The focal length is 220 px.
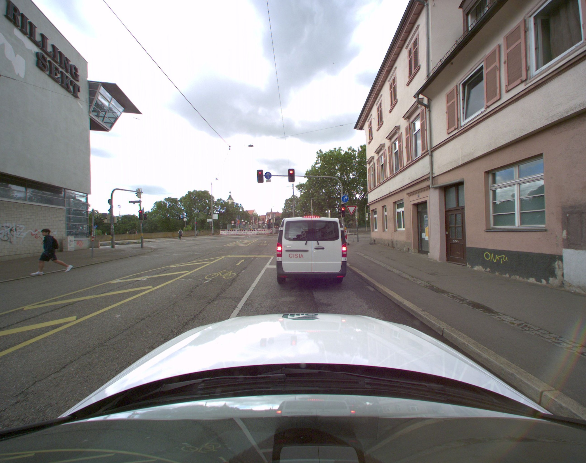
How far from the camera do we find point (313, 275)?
544cm

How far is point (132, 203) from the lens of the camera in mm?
17959

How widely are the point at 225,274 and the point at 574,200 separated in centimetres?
902

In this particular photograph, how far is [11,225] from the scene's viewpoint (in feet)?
42.4

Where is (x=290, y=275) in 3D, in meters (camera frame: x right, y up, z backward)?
(-0.15, -1.13, -5.47)

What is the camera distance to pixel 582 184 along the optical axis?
4.50 metres

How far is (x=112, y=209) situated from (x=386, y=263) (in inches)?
980

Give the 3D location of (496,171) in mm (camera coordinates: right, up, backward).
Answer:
(5978, 1741, -6572)

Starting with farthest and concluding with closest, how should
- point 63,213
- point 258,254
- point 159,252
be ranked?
point 63,213 > point 159,252 > point 258,254

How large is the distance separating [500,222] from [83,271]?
49.8ft

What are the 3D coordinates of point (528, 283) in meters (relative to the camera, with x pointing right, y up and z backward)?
(5.68, -1.29, -5.38)

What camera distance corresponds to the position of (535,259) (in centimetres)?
541

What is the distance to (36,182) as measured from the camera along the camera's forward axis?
13689 mm

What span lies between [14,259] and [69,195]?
628 centimetres

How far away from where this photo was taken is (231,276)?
7.20 m

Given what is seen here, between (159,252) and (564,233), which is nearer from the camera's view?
(564,233)

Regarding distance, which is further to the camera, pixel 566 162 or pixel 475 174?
pixel 475 174

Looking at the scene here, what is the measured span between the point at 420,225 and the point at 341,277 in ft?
24.6

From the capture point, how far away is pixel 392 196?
1399 cm

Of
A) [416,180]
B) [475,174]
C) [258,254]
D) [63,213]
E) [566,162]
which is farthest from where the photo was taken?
[63,213]

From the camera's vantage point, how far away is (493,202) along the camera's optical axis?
679 cm

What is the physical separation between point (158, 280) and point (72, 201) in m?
18.1

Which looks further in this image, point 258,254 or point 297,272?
point 258,254
